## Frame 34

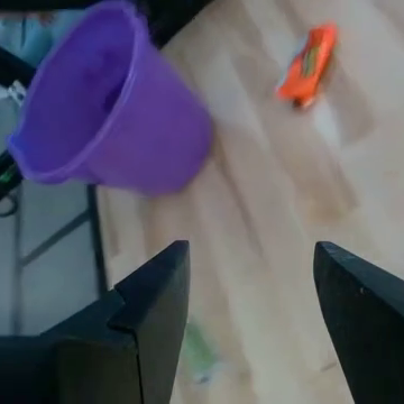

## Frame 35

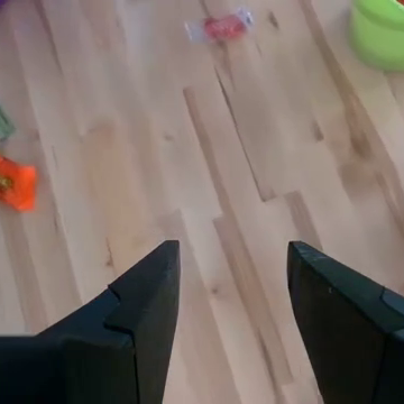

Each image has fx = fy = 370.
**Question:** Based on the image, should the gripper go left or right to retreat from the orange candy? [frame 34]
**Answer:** left

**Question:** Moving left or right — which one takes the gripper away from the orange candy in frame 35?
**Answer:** right

